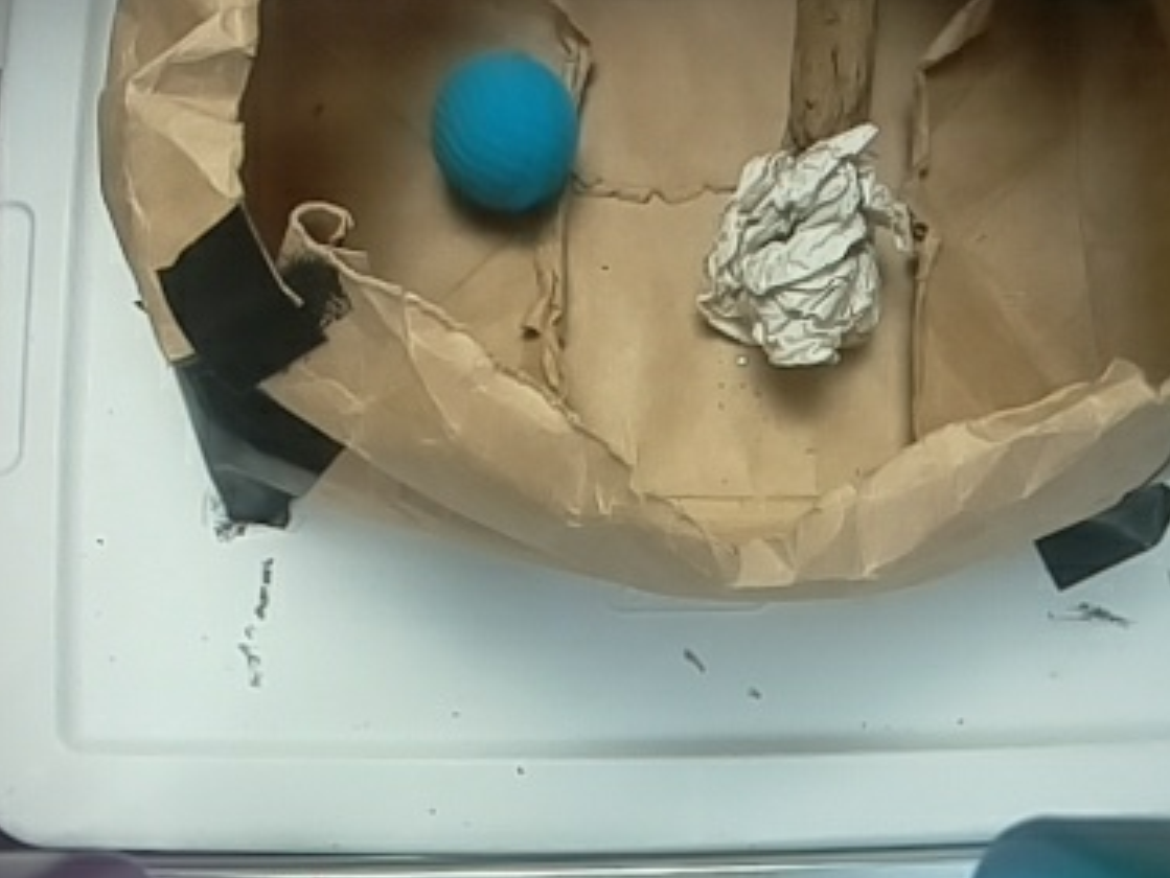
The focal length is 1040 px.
[request] For the blue ball, the stationary target, which direction must the paper bag at pixel (1105,108) be moved horizontally in the image?
[reply] left
[request] Determine whether the white plastic tray at pixel (340,682) is down or up from the blue ball in the image.
[reply] down
[request] in the frame, does the white plastic tray at pixel (340,682) sit left or right of the paper bag at pixel (1105,108)?
[reply] left
[request] Is the paper bag at pixel (1105,108) down or up from the white plastic tray at pixel (340,682), going by the image?
[reply] up
[request] Would the gripper, opening to 3 centimeters, be too small for the blue ball?
[reply] yes
